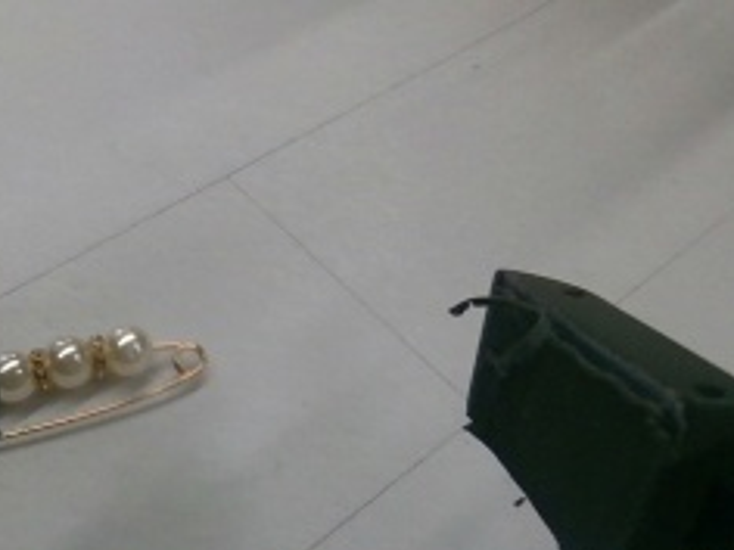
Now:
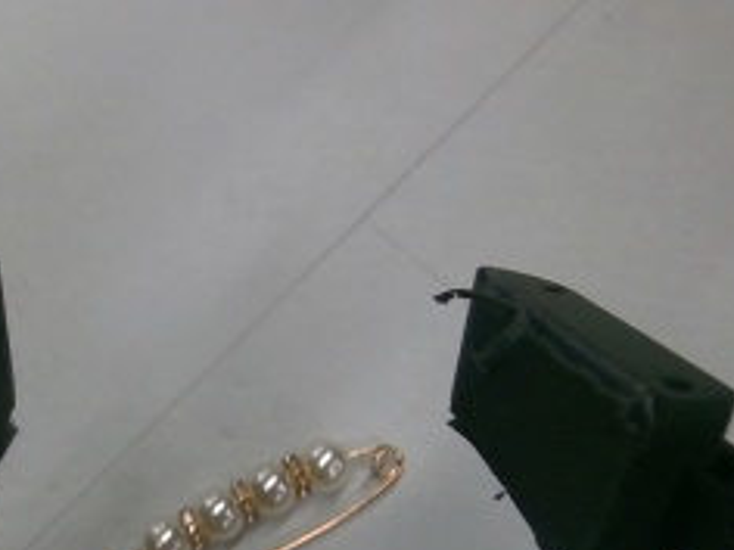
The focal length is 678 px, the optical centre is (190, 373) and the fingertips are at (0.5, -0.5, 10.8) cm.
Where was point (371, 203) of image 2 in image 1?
[236, 167]
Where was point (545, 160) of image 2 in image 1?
[404, 156]
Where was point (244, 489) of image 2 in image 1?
[42, 355]
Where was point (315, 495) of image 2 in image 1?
[117, 378]
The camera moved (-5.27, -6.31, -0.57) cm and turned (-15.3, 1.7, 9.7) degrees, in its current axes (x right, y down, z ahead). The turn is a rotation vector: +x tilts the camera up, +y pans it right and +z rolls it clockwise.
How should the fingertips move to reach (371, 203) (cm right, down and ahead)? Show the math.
Same point in image 1: (236, 167)
Lens distortion: small
With the camera's turn undone = (236, 167) rotated by (15.3, -1.7, -9.7) degrees = (164, -57)
Disparity in y = -57 - 203 = -260 px
Pixels from centre = -57 - 373 = -430 px
Depth = (focal length · move down - pixels from centre · move ahead) / disparity = (678 · (-6.31) - (-430) · (-0.57)) / (-260) = (-4278.18 - 245.1) / (-260) = -4523.28 / (-260) = 17.4 cm
Right of the camera = (x - centre x) · depth / focal length = (371 - 190) · 17.4 / 678 = 4.6 cm
Down from the camera = (y - centre y) · depth / focal length = (203 - 373) · 17.4 / 678 = -4.4 cm
From the fingertips = (right, down, depth) - fingertips = (4.6, -4.4, 17.4) - (0.5, -0.5, 10.8) = (4.1, -3.9, 6.6) cm
Is that point where the fingertips would close? no
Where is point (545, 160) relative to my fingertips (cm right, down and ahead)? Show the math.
Same point in image 1: (404, 156)
Lens distortion: small
With the camera's turn undone = (404, 156) rotated by (15.3, -1.7, -9.7) degrees = (350, -102)
Disparity in y = -102 - 160 = -262 px
Pixels from centre = -102 - 373 = -475 px
Depth = (focal length · move down - pixels from centre · move ahead) / disparity = (678 · (-6.31) - (-475) · (-0.57)) / (-262) = (-4278.18 - 270.75) / (-262) = -4548.93 / (-262) = 17.4 cm
Right of the camera = (x - centre x) · depth / focal length = (545 - 190) · 17.4 / 678 = 9.1 cm
Down from the camera = (y - centre y) · depth / focal length = (160 - 373) · 17.4 / 678 = -5.5 cm
From the fingertips = (right, down, depth) - fingertips = (9.1, -5.5, 17.4) - (0.5, -0.5, 10.8) = (8.6, -5.0, 6.6) cm
Is that point where the fingertips would close? no
